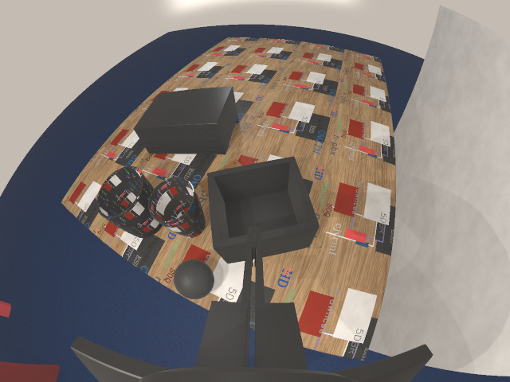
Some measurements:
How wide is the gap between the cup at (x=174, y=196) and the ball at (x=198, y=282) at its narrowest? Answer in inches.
1.6 inches.
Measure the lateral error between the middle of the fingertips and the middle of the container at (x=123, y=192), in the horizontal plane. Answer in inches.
9.2 inches.
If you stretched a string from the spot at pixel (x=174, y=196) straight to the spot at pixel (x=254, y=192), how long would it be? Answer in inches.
5.0 inches.
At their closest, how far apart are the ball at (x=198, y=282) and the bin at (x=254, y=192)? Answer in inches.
0.9 inches.
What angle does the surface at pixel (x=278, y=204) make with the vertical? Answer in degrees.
90°.
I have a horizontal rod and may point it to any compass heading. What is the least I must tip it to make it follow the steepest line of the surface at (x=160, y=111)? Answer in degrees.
0°.
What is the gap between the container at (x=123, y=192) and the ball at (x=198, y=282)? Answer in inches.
3.5 inches.
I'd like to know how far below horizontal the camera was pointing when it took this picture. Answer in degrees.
58°.
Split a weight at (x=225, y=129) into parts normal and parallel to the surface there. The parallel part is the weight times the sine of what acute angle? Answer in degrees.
90°.
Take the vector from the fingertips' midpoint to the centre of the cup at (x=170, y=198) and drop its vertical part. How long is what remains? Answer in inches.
5.7 inches.
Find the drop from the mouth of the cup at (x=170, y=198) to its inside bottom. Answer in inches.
3.3 inches.
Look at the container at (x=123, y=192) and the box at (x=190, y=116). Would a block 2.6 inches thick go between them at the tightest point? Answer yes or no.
Yes.
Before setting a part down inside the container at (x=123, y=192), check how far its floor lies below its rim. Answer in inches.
3.5 inches.
